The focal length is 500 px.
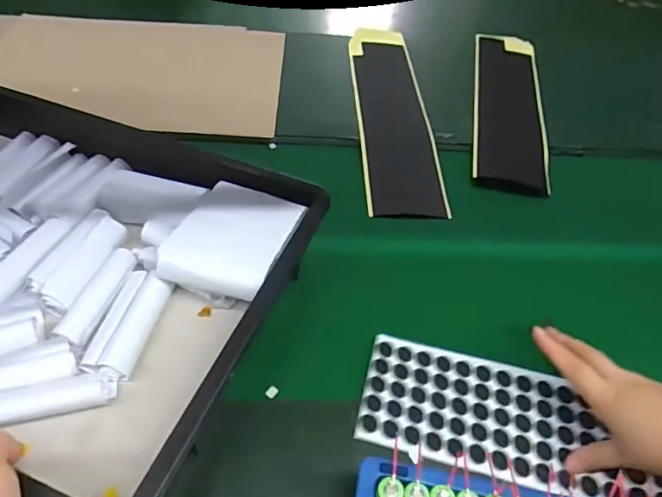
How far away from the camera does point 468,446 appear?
0.452 m

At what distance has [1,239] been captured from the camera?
535mm

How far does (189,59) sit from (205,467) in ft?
2.598

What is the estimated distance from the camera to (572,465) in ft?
1.462

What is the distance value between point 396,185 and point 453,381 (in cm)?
29.8

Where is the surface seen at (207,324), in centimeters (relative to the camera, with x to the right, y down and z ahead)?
(-12.6, 7.8, 50.8)

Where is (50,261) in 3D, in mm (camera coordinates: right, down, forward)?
(-293, 14, 521)

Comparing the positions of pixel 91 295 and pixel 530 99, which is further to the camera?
pixel 530 99

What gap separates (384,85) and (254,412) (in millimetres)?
593

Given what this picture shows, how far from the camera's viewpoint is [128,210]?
0.585 m

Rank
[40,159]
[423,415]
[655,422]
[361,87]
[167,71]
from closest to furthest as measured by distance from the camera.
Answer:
1. [655,422]
2. [423,415]
3. [40,159]
4. [361,87]
5. [167,71]

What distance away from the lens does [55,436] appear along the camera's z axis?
419mm

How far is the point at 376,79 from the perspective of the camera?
2.831 feet

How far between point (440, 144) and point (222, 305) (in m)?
0.422

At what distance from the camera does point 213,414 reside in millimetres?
466

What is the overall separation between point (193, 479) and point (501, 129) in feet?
2.143

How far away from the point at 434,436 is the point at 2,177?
584 mm

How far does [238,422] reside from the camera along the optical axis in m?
0.473

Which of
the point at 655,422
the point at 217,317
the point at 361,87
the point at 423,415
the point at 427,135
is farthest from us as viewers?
the point at 361,87

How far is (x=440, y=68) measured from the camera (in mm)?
909

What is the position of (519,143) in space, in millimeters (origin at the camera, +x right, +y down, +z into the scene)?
(290, -161, 767)

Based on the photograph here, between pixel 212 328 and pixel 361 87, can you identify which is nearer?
pixel 212 328

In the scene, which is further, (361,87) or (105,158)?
(361,87)
